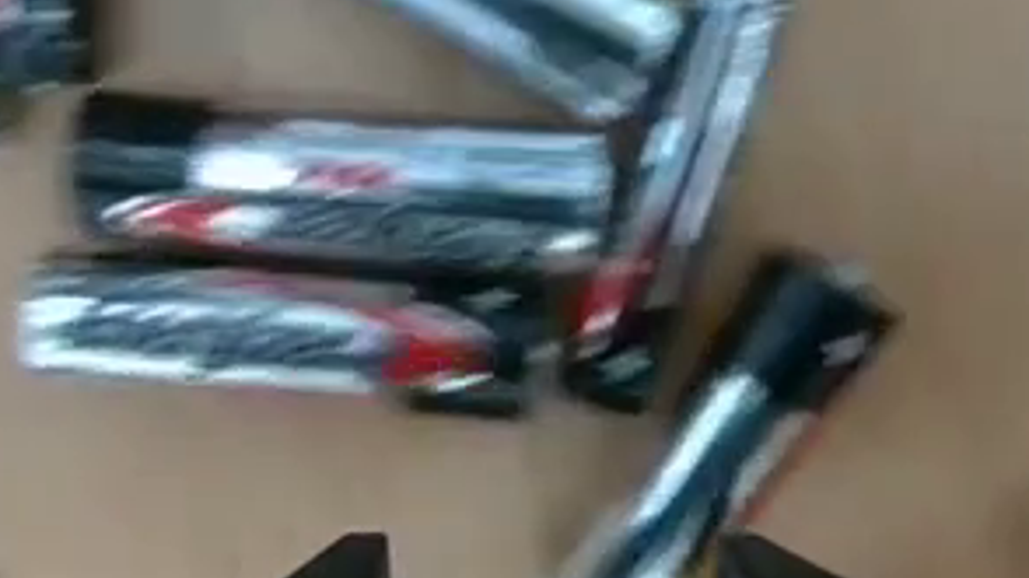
To get the thinner battery at <127, 317> onto the small silver-and-black cylindrical battery at <390, 197>, is the required image direction down or up?
=> Up
In this gripper camera view, is the small silver-and-black cylindrical battery at <390, 197> too wide to fit between fingers that open to 3.2 cm? (yes/no)
=> No
I need the thinner battery at <127, 317> at the small silver-and-black cylindrical battery at <390, 197>. Do I move it left or right in the picture?
=> Right
Is the thinner battery at <127, 317> narrow enough to fit between gripper fingers that open to 2.6 cm? (yes/no)
=> Yes
